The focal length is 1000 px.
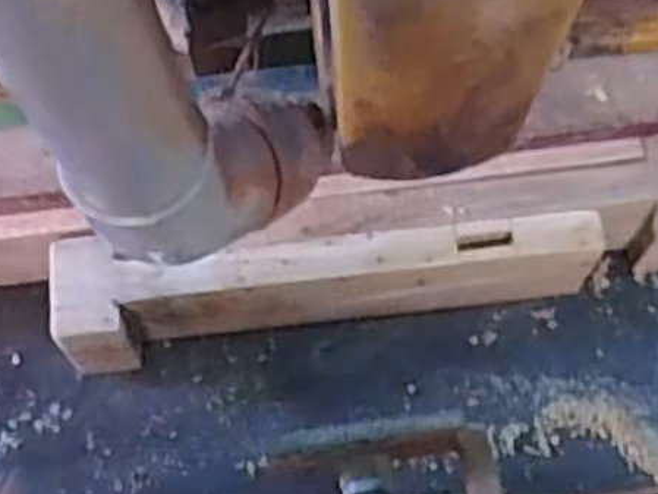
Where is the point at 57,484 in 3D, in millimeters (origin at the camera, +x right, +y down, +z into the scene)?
(-161, 141, 578)

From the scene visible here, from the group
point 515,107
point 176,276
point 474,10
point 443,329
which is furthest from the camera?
point 443,329

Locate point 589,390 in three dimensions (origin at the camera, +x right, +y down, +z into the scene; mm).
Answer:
(158, 88, 602)

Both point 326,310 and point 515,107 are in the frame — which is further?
point 326,310

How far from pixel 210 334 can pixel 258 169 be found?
0.275 m

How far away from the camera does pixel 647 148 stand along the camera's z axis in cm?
58.1

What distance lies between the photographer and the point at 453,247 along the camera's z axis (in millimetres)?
562

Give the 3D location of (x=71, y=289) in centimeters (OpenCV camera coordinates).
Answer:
(-14.3, 2.4, 55.2)

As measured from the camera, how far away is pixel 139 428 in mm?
593

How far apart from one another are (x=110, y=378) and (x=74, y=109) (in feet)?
1.248

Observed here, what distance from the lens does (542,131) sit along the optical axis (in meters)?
0.576

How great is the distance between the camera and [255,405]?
1.969 ft

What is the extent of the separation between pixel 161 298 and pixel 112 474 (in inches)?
4.51

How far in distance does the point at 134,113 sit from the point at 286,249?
0.310 meters

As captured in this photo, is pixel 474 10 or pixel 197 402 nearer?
pixel 474 10

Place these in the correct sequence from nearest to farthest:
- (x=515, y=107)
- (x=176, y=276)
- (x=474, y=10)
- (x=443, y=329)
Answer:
(x=474, y=10), (x=515, y=107), (x=176, y=276), (x=443, y=329)

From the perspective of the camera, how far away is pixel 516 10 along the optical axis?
28.1 centimetres

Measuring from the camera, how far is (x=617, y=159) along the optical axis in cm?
57.9

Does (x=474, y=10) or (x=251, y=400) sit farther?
(x=251, y=400)

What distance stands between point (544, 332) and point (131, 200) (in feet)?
1.260

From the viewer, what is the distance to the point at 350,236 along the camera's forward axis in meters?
0.566

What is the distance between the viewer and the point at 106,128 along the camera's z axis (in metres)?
0.258

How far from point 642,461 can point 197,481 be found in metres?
0.265
